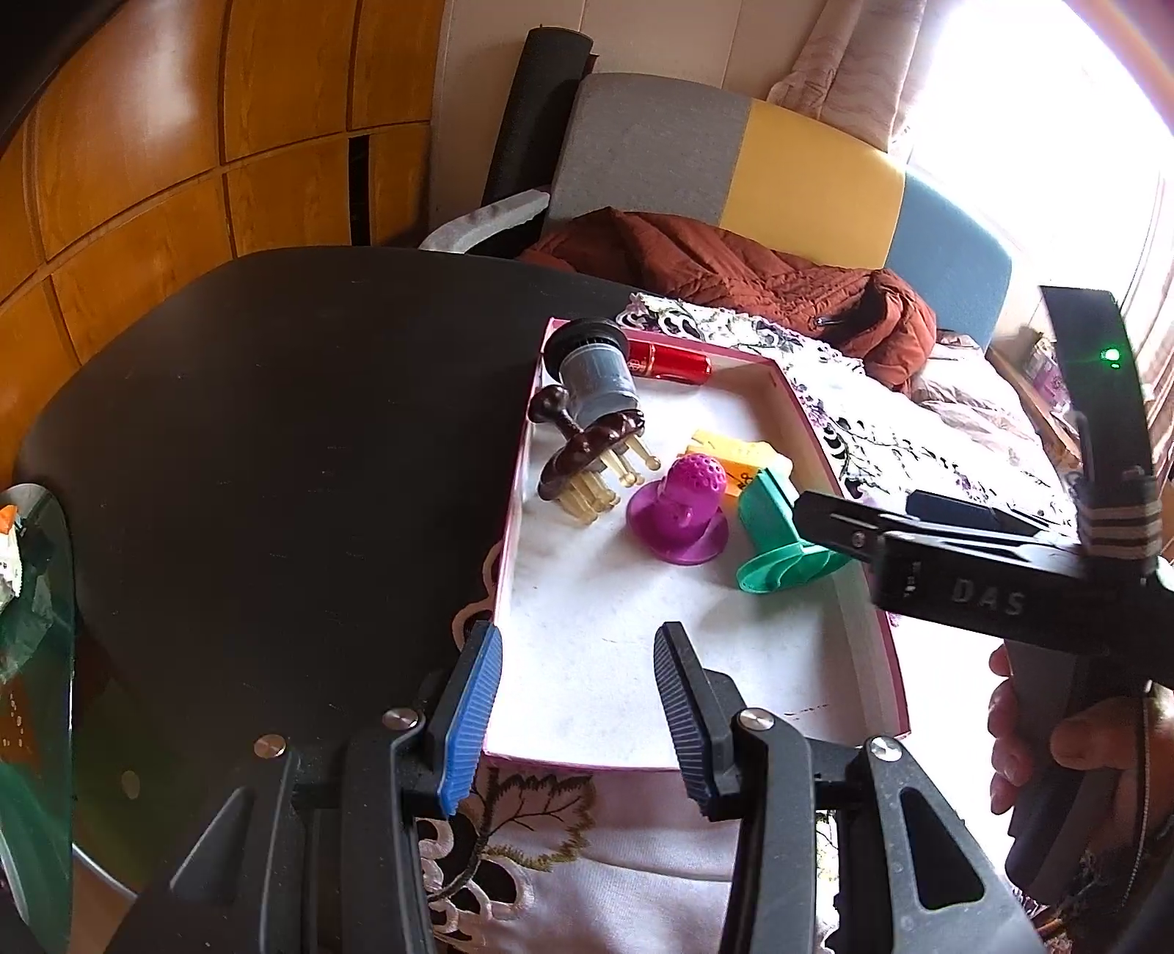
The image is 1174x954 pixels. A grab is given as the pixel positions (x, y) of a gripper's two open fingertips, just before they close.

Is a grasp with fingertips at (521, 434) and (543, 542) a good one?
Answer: No

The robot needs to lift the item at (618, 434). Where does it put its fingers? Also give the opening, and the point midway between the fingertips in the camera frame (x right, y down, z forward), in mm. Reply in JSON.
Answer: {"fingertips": [[539, 440], [671, 517]], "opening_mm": 76, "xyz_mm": [12, -17, 214]}

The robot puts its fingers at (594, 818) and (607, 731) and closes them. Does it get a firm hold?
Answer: Yes

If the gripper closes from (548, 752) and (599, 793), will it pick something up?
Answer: No

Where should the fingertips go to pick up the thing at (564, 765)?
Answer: [[571, 804], [576, 742]]

